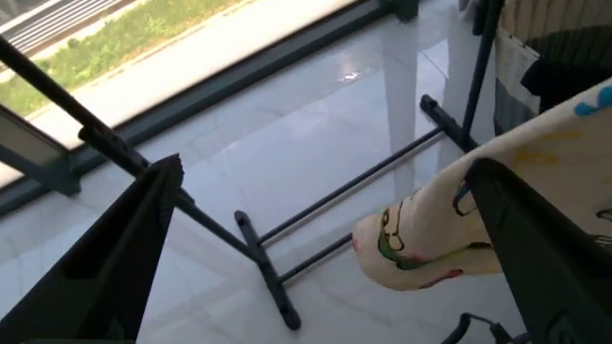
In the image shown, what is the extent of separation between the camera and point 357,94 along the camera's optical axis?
1198 mm

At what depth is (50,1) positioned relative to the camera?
91.2 cm

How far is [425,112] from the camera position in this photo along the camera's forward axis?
3.691ft

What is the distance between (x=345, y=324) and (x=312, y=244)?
0.22 metres

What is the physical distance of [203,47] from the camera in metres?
1.18

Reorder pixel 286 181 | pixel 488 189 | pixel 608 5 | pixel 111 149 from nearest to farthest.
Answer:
pixel 488 189, pixel 111 149, pixel 608 5, pixel 286 181

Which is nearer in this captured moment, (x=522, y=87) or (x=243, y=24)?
(x=522, y=87)

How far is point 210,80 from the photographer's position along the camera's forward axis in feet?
4.04

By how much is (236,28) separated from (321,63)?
0.996ft

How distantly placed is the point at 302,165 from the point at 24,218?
95.8cm

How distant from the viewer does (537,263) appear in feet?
0.50

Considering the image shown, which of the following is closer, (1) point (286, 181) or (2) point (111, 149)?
(2) point (111, 149)

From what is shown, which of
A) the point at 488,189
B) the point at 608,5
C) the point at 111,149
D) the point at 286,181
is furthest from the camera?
the point at 286,181

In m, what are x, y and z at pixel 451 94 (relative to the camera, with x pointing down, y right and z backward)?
(-0.233, 0.439, -1.136)

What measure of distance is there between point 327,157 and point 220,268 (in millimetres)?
448

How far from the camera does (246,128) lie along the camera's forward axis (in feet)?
3.97

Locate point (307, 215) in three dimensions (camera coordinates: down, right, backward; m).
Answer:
(0.123, 0.003, -1.056)

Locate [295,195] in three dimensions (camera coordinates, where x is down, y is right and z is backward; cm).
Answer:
(7.0, -3.0, -109.0)

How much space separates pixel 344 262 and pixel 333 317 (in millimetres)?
143

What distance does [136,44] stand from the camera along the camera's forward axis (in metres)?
1.09

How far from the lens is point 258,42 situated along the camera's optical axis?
1.23 m

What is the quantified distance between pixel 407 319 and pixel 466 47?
85.5 cm

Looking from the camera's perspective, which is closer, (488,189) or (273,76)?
(488,189)
